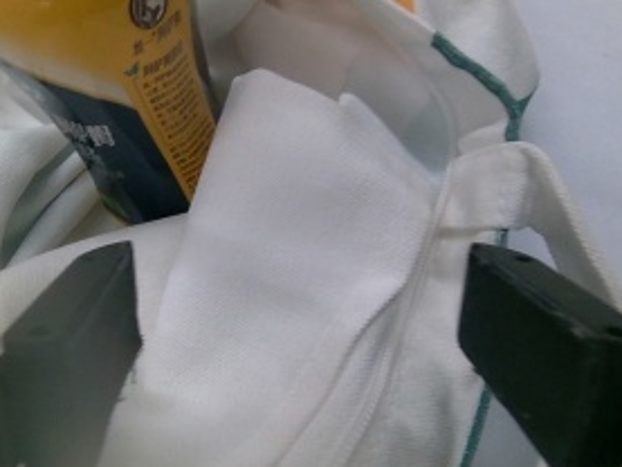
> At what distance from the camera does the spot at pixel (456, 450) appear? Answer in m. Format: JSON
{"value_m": 0.116}
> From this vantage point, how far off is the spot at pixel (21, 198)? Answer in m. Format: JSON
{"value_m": 0.180}
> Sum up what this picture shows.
It is a close-up of a robot gripper over crumpled white fabric with green trim, with a printed yellow and dark container lying beside it.
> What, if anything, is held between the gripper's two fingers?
The open fingers are on either side of some white fabric, but they don't appear to be gripping it firmly.
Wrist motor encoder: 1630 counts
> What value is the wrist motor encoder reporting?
1630 counts
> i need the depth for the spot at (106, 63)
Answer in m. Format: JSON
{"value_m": 0.112}
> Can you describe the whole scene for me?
White fabric with dark green edging lies in folds across a pale surface, between two dark gripper fingers. A yellow and dark-coloured container with printed writing rests among the folds at the upper left.
